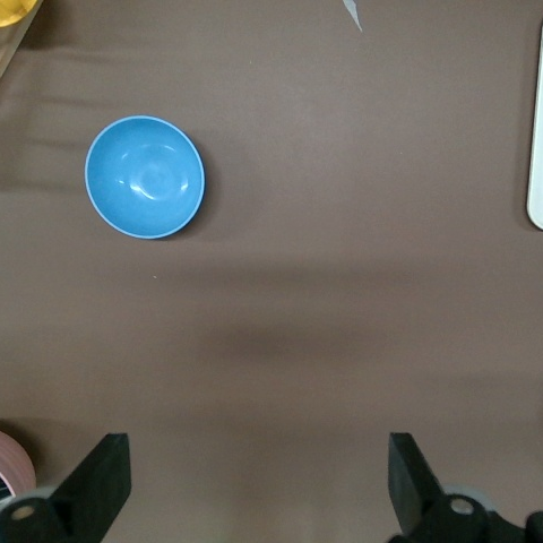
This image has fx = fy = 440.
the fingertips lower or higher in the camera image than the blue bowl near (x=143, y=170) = lower
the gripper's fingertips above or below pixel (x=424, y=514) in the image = above
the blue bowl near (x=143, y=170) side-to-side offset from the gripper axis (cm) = 17 left
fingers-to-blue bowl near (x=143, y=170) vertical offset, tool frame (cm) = 16 up
